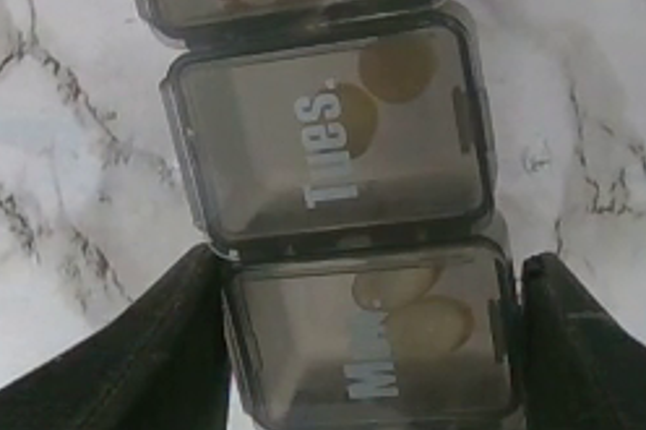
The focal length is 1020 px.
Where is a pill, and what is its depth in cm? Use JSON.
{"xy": [386, 287], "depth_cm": 13.2}
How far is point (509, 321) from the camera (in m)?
0.133
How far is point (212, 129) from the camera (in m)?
0.128
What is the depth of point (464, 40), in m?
0.122
